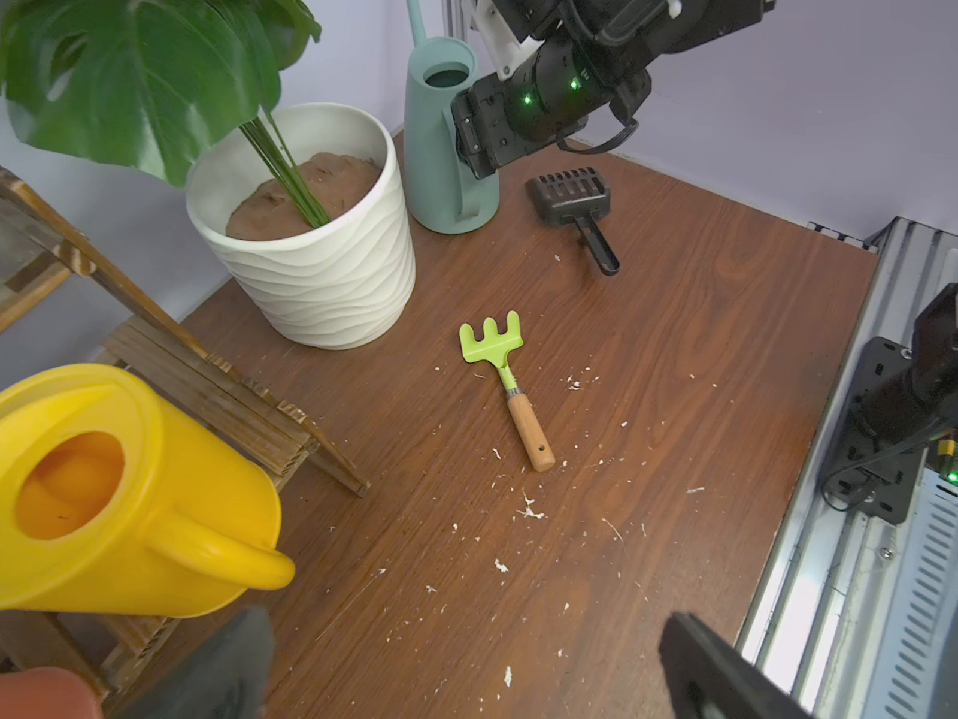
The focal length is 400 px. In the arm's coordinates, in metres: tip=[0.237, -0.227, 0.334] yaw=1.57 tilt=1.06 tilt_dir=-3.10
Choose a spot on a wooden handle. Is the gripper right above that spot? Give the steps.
Wooden handle: at (526, 420)
Spot straight below the gripper: (493, 659)
Error right in the picture ≈ 0.048 m
Error up in the picture ≈ 0.207 m
Picture right, in the arm's axes = (cos(yaw), sin(yaw)) = (cos(1.57), sin(1.57)) = (0.001, 1.000)
Picture up, in the arm's axes = (-sin(yaw), cos(yaw)) = (-1.000, 0.001)
Move = error right × picture right + error up × picture up = 0.048 × (0.001, 1.000) + 0.207 × (-1.000, 0.001) = (-0.207, 0.048) m
Target = tip + move = (0.237, -0.227) + (-0.207, 0.048) = (0.030, -0.179) m
Distance to move = √((-0.207)² + 0.048²) = 0.212 m
Lined up (within 0.02 m)? 0.212 ≥ 0.02, so no
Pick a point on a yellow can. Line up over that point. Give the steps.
Yellow can: at (83, 503)
Spot straight below the gripper: (493, 659)
Error right in the picture ≈ -0.166 m
Error up in the picture ≈ 0.047 m
Picture right, in the arm's axes = (cos(yaw), sin(yaw)) = (cos(1.57), sin(1.57)) = (0.001, 1.000)
Picture up, in the arm's axes = (-sin(yaw), cos(yaw)) = (-1.000, 0.001)
Move = error right × picture right + error up × picture up = -0.166 × (0.001, 1.000) + 0.047 × (-1.000, 0.001) = (-0.047, -0.166) m
Target = tip + move = (0.237, -0.227) + (-0.047, -0.166) = (0.190, -0.393) m
Distance to move = √((-0.047)² + (-0.166)²) = 0.173 m
Lined up to begin with (within 0.02 m)? 0.173 ≥ 0.02, so no
